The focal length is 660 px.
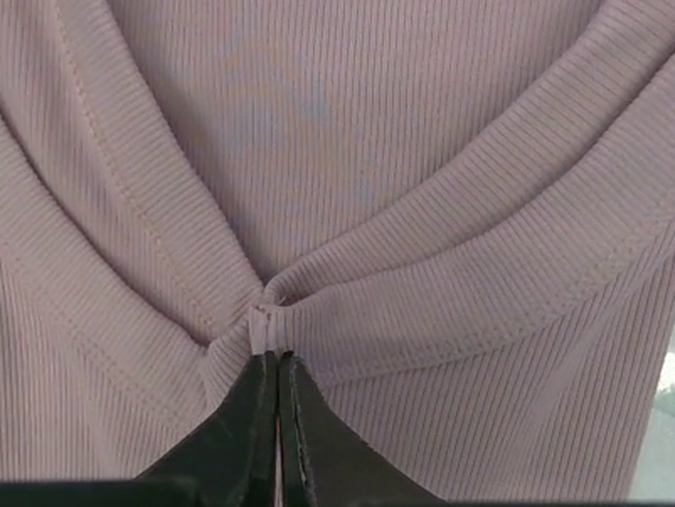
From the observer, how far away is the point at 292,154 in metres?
0.158

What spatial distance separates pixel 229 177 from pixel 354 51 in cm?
4.1

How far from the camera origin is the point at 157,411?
16.9 cm

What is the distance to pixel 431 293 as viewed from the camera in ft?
0.495

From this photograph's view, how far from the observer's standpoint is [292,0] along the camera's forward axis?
0.152 m

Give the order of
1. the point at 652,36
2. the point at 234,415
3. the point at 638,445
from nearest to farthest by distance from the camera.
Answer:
the point at 234,415
the point at 652,36
the point at 638,445

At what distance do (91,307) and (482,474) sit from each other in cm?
10.6

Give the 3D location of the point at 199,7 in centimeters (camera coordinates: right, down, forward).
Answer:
(-3.2, -5.7, 15.5)

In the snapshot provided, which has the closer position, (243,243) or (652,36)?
(652,36)

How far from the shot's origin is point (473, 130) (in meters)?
0.152

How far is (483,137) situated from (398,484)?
8.8 cm

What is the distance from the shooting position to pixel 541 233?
0.146 meters

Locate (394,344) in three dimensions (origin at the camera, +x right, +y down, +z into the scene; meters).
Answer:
(0.013, 0.021, 0.153)

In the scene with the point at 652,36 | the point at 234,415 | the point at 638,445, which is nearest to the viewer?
the point at 234,415

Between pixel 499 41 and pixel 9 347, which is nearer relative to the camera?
pixel 499 41

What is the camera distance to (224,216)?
0.162 metres

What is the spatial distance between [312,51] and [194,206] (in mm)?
45

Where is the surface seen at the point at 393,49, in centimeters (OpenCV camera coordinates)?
(1.2, -4.5, 15.1)

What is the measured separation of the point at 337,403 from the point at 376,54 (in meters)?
0.082

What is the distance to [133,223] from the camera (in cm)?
16.2

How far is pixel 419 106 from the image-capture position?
15.2cm

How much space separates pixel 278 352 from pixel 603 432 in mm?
79
